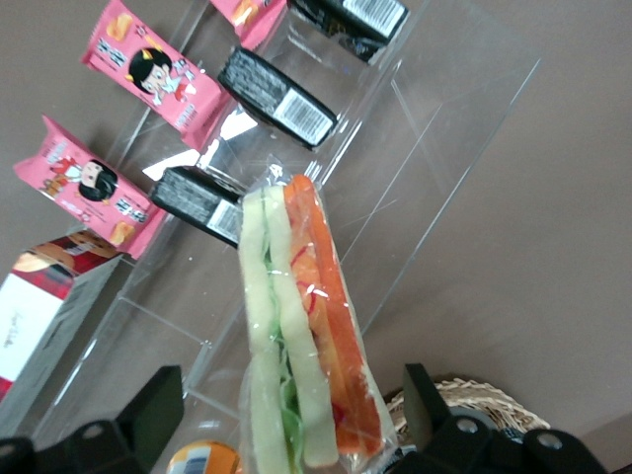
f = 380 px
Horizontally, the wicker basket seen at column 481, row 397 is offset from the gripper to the right.
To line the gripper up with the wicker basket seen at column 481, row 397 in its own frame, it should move 159mm right and 120mm down.
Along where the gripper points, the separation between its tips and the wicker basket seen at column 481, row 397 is 183mm.
